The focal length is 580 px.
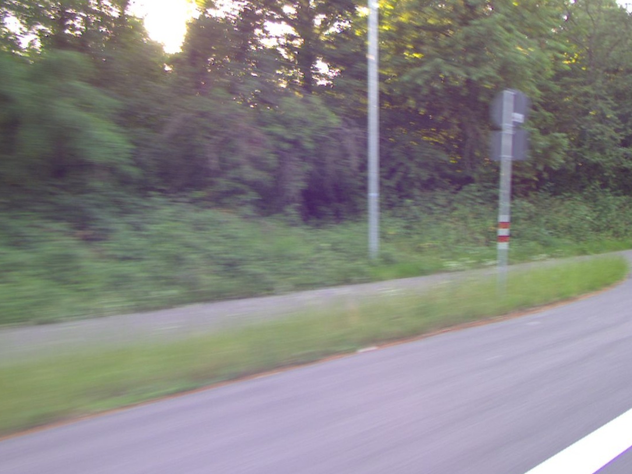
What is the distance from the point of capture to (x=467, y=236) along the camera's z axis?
17553 millimetres

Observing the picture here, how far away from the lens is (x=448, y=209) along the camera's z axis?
18352 millimetres

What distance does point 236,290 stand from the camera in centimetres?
995

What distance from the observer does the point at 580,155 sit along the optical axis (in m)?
27.7

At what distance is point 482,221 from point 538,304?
9.41 metres

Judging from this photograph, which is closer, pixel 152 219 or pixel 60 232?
pixel 60 232

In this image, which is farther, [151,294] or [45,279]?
[151,294]

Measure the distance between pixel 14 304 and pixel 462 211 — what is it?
1380cm

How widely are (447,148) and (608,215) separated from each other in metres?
6.97

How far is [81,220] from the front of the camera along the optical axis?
11043mm

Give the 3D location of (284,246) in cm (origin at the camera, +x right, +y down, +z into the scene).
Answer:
(-64, 19, 1172)

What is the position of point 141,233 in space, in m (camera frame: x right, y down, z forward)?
(-3.25, -0.05, 10.58)

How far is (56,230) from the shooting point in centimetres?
1037

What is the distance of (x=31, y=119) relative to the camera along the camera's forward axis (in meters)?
9.98

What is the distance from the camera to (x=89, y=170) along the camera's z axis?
12587 mm

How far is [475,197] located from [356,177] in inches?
176

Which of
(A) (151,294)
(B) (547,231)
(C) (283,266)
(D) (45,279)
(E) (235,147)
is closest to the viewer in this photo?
(D) (45,279)

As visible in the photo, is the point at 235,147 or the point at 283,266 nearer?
the point at 283,266

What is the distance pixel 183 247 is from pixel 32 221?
2.63m

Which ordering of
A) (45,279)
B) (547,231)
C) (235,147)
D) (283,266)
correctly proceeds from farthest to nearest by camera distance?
1. (547,231)
2. (235,147)
3. (283,266)
4. (45,279)

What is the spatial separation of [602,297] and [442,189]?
32.1 ft

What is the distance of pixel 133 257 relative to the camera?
10.0m

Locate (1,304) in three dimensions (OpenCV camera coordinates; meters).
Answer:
(-4.15, 0.87, 7.41)
